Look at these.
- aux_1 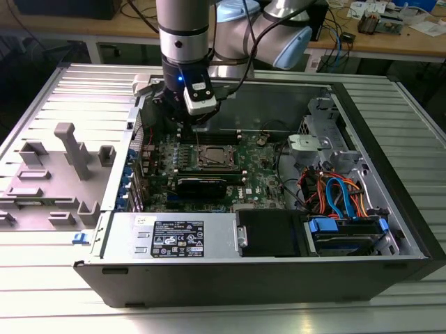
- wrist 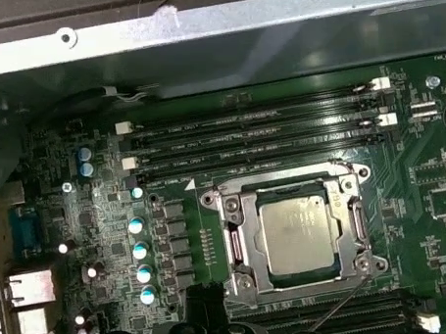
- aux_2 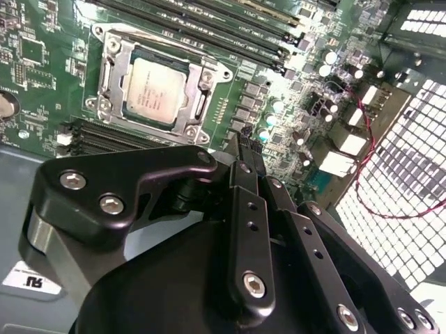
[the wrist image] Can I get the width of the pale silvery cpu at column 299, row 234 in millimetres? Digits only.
49

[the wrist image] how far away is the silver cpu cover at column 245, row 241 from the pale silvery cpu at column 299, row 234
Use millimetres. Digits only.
31

